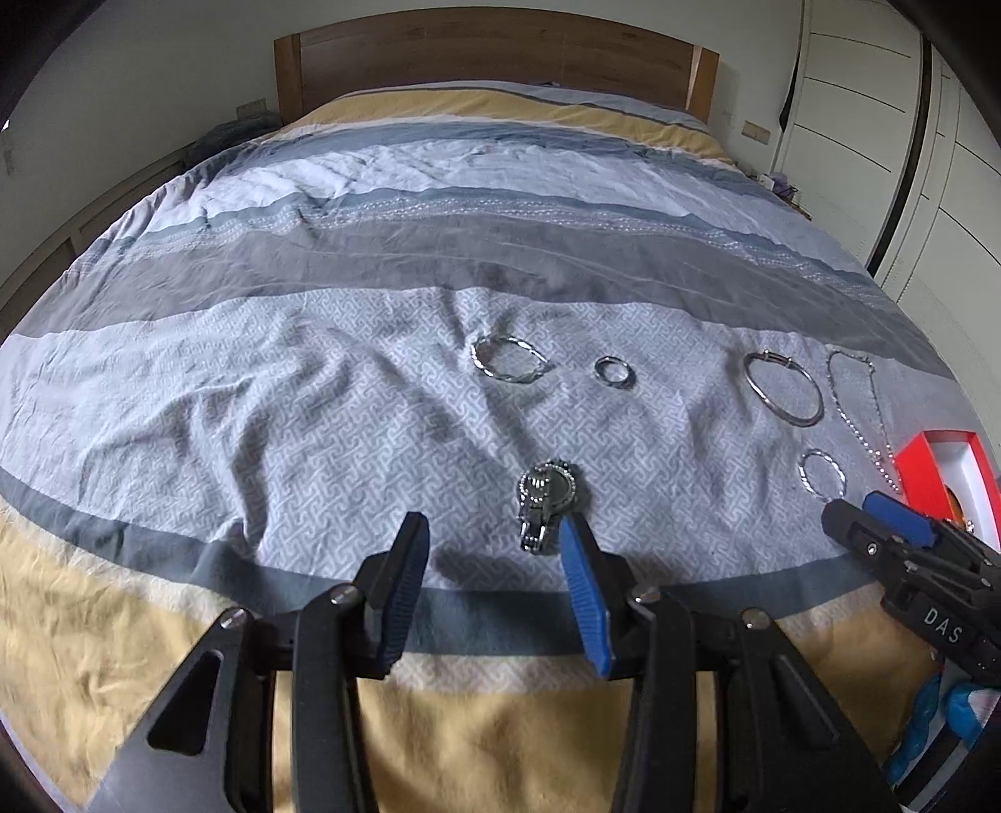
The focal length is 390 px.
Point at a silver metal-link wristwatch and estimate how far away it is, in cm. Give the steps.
Pixel: (543, 508)
Endpoints: (518, 509), (574, 505)
Size in the image = sqrt((574 - 518)**2 + (509 - 505)**2) = 56 px
Physical size ~ 2.3 cm
Depth = focal length * physical size / size in the image = 390 * 2.3 / 56 = 16.0 cm
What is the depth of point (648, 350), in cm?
21.8
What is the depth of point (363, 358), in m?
0.194
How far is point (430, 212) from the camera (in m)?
0.334
